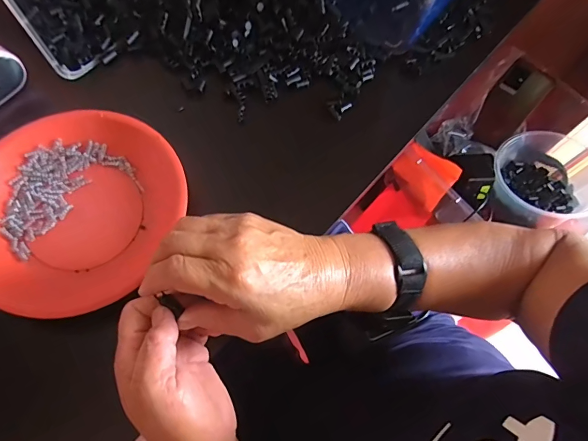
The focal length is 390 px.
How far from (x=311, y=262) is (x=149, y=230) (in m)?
0.173

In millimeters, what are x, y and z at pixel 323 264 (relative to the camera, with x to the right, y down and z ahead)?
(20, 31, 270)

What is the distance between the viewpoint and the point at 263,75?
1.395 ft

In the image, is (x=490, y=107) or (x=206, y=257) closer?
(x=206, y=257)

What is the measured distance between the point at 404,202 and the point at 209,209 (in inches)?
15.50

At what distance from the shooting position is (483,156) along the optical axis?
671 mm

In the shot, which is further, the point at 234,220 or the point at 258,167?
the point at 258,167

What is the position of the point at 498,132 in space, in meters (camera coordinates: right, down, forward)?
(0.373, -0.160, 0.726)

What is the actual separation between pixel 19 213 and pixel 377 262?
32.4cm

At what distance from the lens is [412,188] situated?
2.133 ft

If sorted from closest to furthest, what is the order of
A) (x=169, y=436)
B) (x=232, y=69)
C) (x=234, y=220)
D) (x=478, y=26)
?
(x=169, y=436) → (x=234, y=220) → (x=232, y=69) → (x=478, y=26)

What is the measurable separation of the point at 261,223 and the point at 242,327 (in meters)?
0.073

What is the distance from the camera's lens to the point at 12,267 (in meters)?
0.327

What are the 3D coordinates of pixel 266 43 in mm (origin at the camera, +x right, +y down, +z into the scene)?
(-32, -197, 440)

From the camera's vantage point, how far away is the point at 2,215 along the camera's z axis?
346 millimetres

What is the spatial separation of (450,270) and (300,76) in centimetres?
26.1

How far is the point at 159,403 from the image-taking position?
0.222 m

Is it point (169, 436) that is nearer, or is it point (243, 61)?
point (169, 436)

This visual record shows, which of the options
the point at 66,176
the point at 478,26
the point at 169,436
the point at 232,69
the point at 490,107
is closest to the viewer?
the point at 169,436

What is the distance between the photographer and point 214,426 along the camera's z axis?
243 millimetres

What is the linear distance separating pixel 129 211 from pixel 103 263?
2.14 inches

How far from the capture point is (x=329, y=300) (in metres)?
0.270

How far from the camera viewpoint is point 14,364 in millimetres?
392
